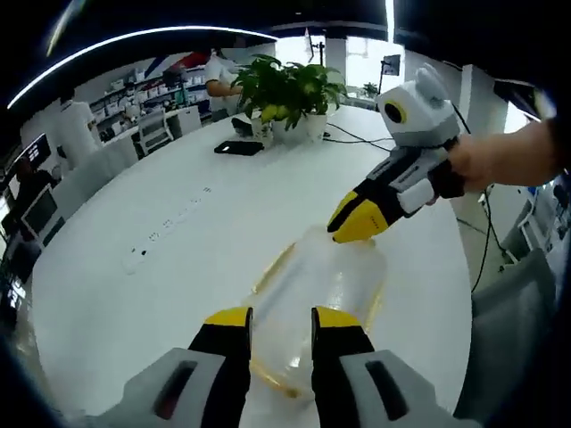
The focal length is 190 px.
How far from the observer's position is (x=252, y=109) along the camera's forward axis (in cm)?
58.3

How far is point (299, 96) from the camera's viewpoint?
1.578 ft

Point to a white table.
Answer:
(178, 223)

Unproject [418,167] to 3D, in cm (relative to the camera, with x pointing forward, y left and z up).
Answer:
(12.7, -11.8, 4.7)

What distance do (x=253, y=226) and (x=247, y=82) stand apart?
1.510ft

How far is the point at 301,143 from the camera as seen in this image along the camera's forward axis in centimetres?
61.6

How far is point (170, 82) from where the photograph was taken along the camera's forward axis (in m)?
2.654

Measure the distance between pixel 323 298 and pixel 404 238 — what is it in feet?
0.637

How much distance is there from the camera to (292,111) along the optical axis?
1.651ft

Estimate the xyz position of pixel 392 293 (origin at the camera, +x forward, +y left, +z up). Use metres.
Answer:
(0.220, -0.155, -0.102)

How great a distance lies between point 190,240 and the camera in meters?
0.309

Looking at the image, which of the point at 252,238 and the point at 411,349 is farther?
the point at 252,238

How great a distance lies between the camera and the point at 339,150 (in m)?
0.575

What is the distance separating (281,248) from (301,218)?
7.6 centimetres

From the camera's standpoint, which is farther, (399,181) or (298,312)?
(298,312)

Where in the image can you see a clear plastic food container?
[317,299]

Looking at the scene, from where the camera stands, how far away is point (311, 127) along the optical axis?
0.563 m

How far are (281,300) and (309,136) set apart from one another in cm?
53.8

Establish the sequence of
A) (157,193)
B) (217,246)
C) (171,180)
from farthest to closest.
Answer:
(171,180) > (157,193) > (217,246)
